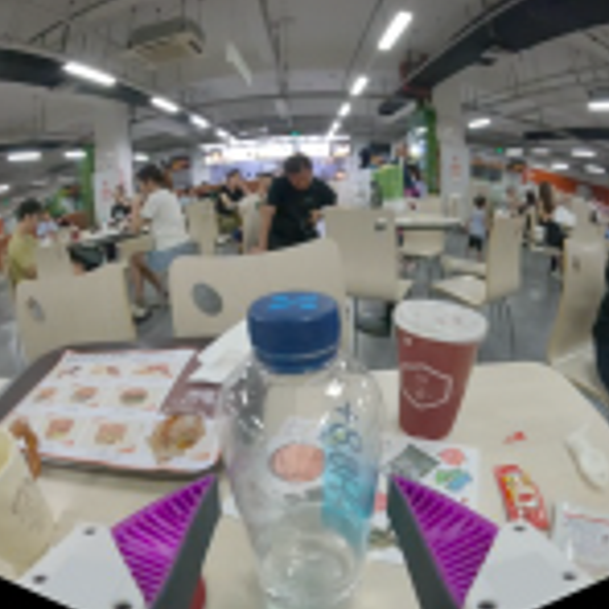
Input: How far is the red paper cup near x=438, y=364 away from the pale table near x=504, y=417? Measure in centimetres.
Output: It's about 14.9 centimetres.
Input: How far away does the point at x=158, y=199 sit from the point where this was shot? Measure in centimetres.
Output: I'd estimate 239.8 centimetres.
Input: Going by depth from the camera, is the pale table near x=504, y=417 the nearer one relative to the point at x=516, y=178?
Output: yes
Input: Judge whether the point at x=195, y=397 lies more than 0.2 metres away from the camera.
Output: yes
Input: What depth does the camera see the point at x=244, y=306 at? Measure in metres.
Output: 0.677 metres from the camera.
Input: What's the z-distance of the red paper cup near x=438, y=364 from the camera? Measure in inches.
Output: 11.6 inches.
